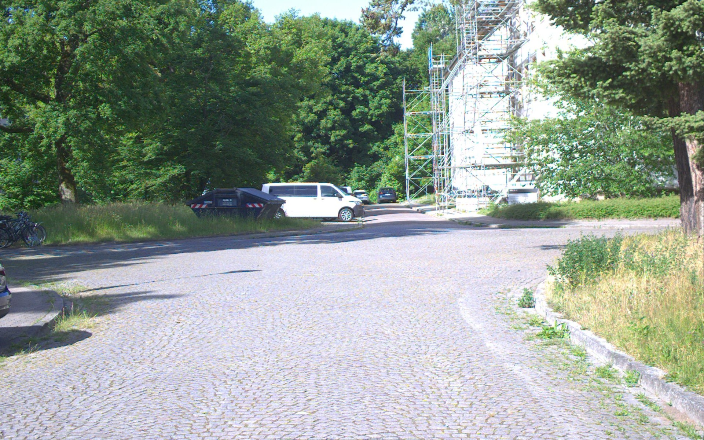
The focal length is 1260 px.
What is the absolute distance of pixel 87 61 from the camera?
6223 cm

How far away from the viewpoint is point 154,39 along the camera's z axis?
62.1 meters

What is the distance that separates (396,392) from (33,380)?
3.83 meters

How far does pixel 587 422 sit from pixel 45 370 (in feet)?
19.3

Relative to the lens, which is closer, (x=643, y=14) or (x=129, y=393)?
(x=129, y=393)

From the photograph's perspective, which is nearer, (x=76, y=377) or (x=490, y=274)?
(x=76, y=377)

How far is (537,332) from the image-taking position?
13.9 metres

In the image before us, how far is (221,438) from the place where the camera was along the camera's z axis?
315 inches

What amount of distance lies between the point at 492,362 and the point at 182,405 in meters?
3.25

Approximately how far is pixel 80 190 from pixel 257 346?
2079 inches

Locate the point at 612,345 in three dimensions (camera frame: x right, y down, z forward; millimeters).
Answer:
(2511, 1237, 11985)

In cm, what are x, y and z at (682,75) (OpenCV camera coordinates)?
(516, -215, 1947)

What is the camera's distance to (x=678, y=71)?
19.4 m

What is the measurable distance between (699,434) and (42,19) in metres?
54.8

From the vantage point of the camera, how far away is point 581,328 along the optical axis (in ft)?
44.4

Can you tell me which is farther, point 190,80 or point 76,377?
point 190,80

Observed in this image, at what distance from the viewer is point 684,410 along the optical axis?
893 centimetres

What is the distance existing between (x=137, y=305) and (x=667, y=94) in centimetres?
953

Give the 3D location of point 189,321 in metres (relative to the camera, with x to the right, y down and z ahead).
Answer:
(-2.04, 1.34, 15.95)

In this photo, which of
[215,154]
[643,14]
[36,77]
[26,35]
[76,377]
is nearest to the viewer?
[76,377]

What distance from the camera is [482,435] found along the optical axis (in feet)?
26.2

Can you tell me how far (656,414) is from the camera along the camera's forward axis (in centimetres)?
891

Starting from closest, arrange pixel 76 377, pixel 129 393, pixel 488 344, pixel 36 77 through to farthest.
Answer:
1. pixel 129 393
2. pixel 76 377
3. pixel 488 344
4. pixel 36 77
